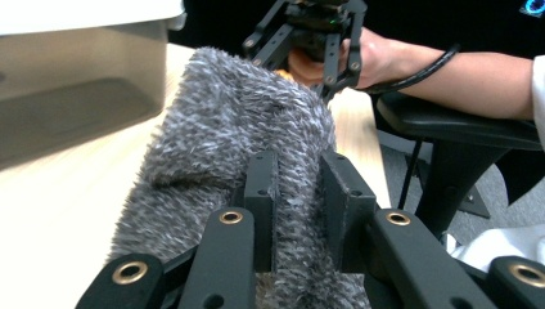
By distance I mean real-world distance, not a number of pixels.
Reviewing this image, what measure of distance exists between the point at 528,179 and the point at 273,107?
4.679 feet

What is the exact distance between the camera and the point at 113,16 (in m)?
0.235

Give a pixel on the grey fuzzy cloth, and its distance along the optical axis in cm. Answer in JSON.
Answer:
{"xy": [225, 129], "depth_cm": 10.2}

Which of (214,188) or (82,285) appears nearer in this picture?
(214,188)

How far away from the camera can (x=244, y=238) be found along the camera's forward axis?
0.061 m

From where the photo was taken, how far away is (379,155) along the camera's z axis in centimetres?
36.5

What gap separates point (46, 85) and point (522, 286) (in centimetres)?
30.8

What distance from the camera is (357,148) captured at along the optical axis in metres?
0.368

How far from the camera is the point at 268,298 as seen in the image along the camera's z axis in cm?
9.1

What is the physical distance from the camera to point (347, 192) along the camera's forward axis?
0.077m

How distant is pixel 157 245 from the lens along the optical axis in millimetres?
96

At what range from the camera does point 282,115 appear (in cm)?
10.7

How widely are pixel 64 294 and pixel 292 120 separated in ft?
0.636

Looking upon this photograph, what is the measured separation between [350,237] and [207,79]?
0.073 meters

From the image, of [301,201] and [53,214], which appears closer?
[301,201]

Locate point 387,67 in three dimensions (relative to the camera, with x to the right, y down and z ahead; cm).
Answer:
(13.1, -9.9, 31.7)

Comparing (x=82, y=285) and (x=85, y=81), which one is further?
(x=85, y=81)

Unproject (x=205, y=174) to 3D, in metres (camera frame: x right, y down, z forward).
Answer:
(-0.023, 0.007, 0.097)
